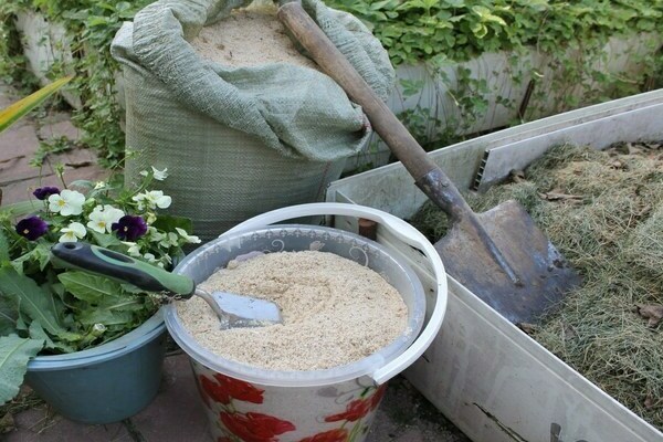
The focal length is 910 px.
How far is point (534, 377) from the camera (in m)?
1.055
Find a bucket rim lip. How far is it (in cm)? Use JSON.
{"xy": [294, 376], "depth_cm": 96.2}
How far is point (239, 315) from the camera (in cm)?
107.0
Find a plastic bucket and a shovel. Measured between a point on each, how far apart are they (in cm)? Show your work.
Plastic bucket: at (104, 376), depth ≈ 106.7 cm
Shovel: at (168, 284), depth ≈ 98.3 cm
Difference across the image ≈ 14.4 cm
Depth difference = 106.7 − 98.3 = 8.4 cm
Straight-line distance = √(difference across the image² + depth difference²) = √(14.4² + 8.4²) = 16.7 cm
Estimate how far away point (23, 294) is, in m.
1.051
